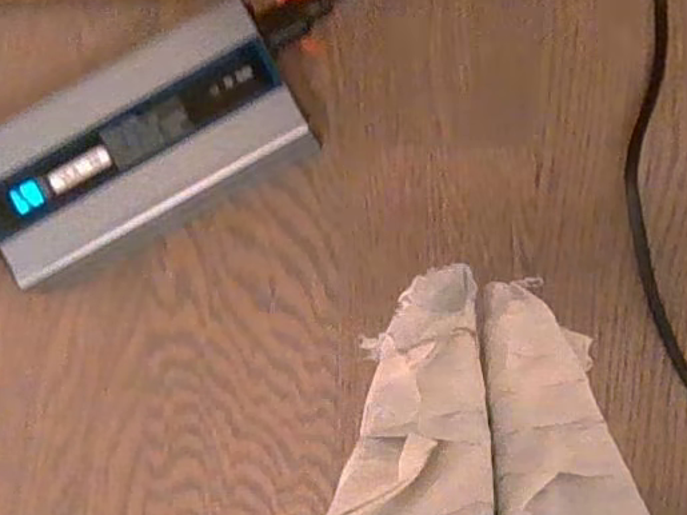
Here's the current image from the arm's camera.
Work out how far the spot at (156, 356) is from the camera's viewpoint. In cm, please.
approx. 64.2cm

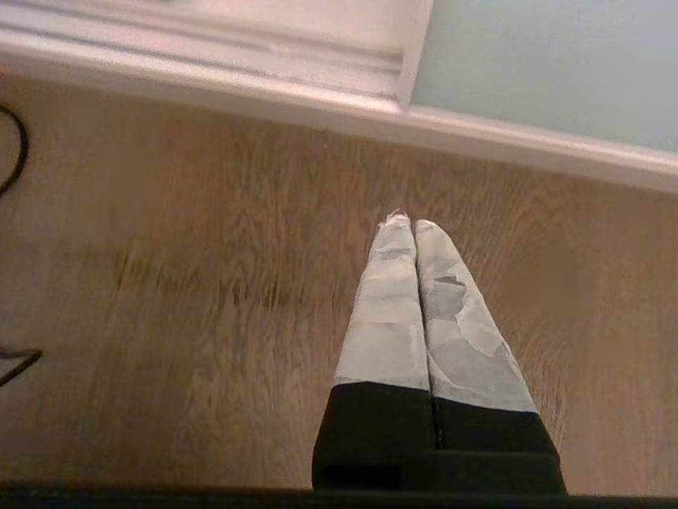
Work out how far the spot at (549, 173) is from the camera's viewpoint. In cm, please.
approx. 73.2cm

